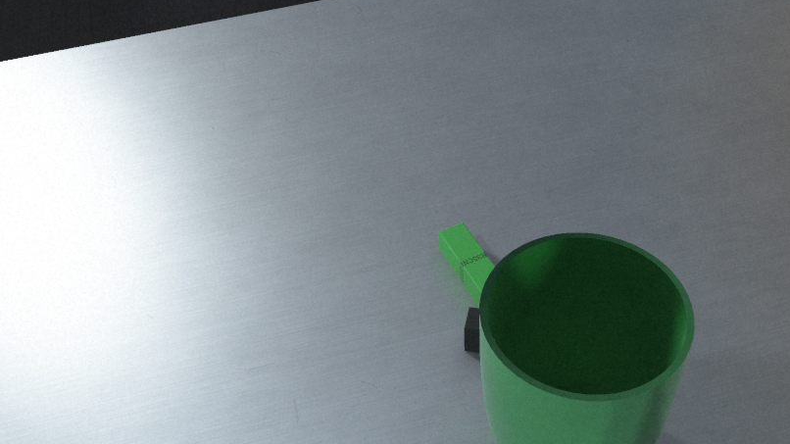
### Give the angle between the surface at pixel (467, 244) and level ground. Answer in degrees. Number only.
0

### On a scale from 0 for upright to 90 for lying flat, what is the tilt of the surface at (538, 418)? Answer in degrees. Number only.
1

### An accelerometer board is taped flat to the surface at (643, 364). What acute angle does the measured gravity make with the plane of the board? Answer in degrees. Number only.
6

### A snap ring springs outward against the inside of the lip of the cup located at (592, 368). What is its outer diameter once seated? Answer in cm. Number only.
8.9

